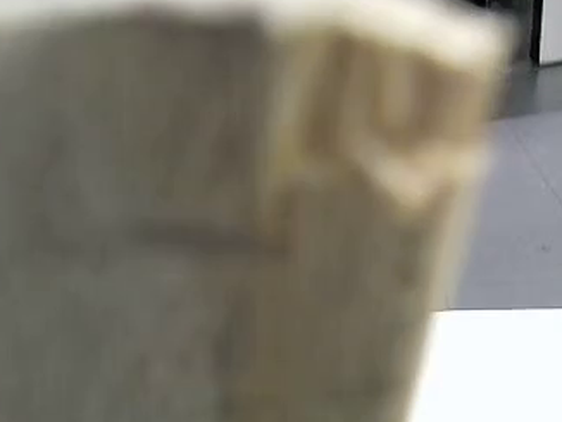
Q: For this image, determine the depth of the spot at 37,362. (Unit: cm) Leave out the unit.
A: 4.4
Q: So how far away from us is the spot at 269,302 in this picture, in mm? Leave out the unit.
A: 46
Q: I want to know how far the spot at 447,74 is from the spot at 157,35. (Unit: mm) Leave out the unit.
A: 23
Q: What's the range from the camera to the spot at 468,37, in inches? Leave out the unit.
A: 1.8
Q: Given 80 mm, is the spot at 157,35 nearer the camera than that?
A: Yep
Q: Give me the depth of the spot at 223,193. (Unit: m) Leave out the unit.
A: 0.045
